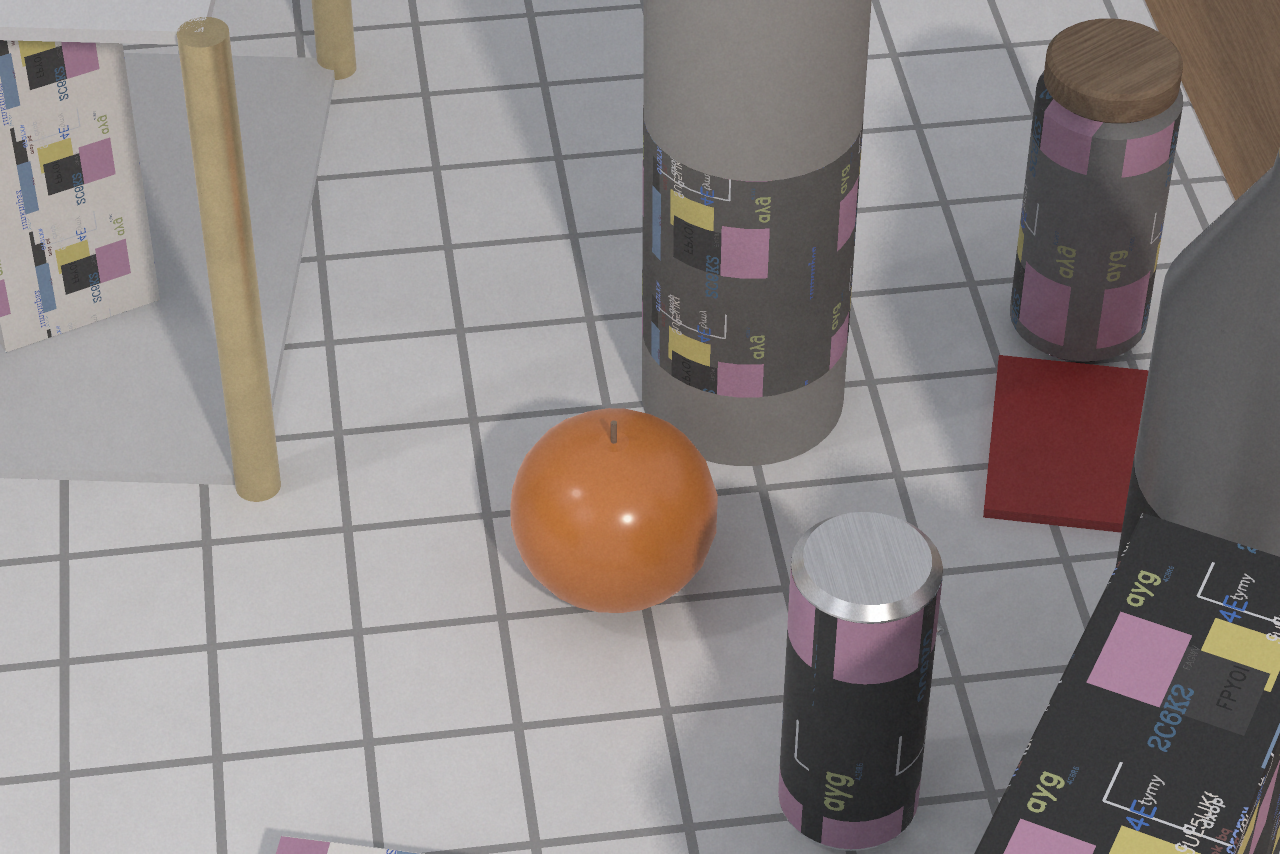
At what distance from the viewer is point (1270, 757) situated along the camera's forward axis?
0.833 m

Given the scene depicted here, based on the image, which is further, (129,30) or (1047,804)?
(129,30)

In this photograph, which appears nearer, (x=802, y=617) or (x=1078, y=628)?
(x=802, y=617)

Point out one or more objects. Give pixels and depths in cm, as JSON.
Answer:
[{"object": "jar", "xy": [1096, 189], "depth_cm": 122.3}]

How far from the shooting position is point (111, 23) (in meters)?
1.082

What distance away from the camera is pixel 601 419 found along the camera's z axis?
3.813ft

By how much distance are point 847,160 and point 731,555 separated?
0.564 feet

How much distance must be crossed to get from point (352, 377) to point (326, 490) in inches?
2.77

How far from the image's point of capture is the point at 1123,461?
4.085ft

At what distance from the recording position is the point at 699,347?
1210 mm

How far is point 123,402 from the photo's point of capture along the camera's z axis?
4.162ft

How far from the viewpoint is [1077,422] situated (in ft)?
4.141

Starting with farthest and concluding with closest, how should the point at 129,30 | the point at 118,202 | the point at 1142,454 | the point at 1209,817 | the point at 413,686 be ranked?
the point at 118,202
the point at 413,686
the point at 129,30
the point at 1142,454
the point at 1209,817

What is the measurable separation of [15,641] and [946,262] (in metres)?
0.455

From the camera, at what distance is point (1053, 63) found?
1.209 meters

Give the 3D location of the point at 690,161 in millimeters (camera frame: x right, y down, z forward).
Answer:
(20, -103, 1146)

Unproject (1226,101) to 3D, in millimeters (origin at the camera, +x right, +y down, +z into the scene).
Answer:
(517, -287, 2597)

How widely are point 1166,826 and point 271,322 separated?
0.602 metres
